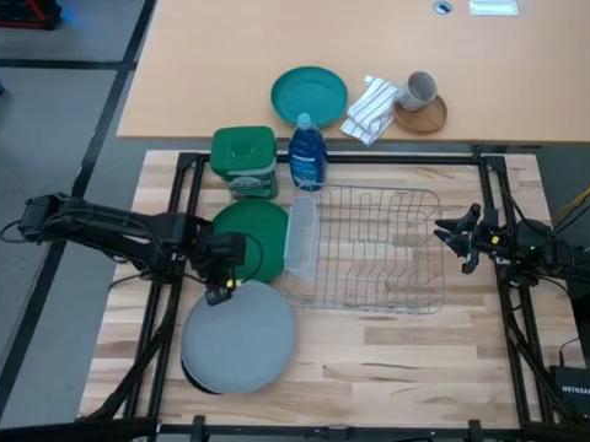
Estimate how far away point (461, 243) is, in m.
0.878
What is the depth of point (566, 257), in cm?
85.5
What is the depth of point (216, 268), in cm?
88.5
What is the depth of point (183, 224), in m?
0.761
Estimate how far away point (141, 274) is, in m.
0.955
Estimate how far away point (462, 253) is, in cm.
86.9
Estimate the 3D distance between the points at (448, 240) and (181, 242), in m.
0.563
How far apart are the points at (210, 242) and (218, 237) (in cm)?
1.8
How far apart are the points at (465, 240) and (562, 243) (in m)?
0.221
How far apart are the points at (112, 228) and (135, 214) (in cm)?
4.7
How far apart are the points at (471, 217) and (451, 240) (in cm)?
7.8
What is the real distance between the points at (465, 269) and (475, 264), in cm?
2.7
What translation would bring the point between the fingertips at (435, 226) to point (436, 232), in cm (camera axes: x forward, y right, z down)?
-1.6, -0.1, 1.4
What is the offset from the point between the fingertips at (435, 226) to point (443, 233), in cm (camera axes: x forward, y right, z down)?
-2.3, 1.1, 1.6
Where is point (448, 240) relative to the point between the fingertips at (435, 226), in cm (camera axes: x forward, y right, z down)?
-2.1, 2.3, 3.0
